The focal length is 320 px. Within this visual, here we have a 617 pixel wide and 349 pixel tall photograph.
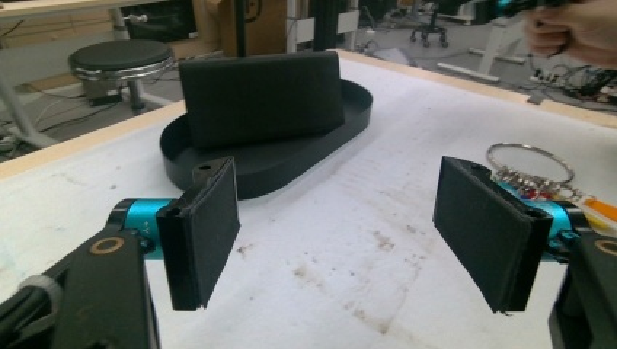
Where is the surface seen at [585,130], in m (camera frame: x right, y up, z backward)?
(0.391, 0.063, -0.442)

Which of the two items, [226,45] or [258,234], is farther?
[226,45]

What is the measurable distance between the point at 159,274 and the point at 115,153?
0.191m

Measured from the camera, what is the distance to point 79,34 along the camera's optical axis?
1579mm

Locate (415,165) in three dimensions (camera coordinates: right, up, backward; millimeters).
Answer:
(120, 11, -356)

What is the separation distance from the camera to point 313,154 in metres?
0.337

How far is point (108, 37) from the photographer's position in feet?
5.238

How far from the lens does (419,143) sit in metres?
0.396

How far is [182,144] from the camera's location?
1.186 feet

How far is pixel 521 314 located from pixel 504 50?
3.358m

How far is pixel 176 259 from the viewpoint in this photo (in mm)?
73

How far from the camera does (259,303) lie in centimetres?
21.4

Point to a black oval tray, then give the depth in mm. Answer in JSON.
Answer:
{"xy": [280, 169], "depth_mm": 300}

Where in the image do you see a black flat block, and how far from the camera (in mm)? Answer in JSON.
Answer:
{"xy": [262, 99], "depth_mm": 359}

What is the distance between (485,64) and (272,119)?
2.717 meters

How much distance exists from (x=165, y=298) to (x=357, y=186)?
0.639 ft

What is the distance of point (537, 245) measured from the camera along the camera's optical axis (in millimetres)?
68

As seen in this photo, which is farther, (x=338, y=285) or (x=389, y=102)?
(x=389, y=102)

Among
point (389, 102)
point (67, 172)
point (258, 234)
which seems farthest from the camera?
point (389, 102)
